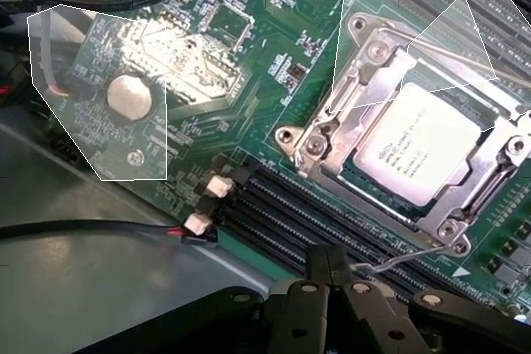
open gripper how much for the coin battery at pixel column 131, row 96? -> 2.2 cm, roughly.
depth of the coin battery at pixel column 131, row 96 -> About 17.8 cm from the camera.
